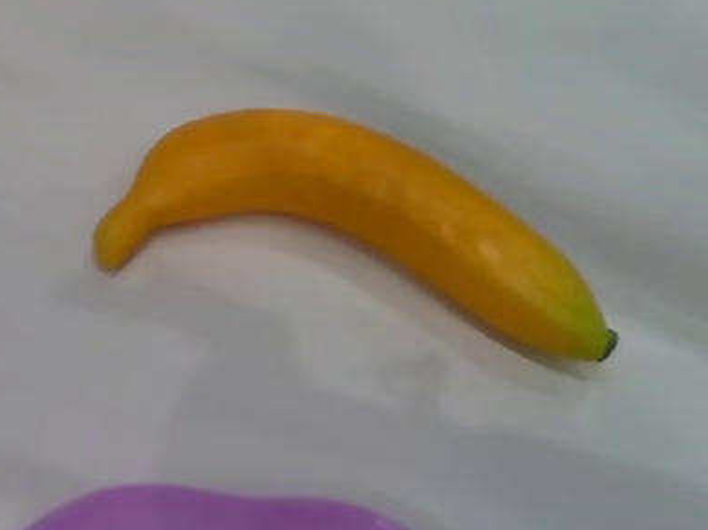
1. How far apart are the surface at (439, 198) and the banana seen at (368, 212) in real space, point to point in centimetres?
About 2.4 centimetres.
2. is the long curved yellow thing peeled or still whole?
It's whole and unpeeled.
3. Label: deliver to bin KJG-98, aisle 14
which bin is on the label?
The label says bin KJG-98.
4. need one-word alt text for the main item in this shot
Banana
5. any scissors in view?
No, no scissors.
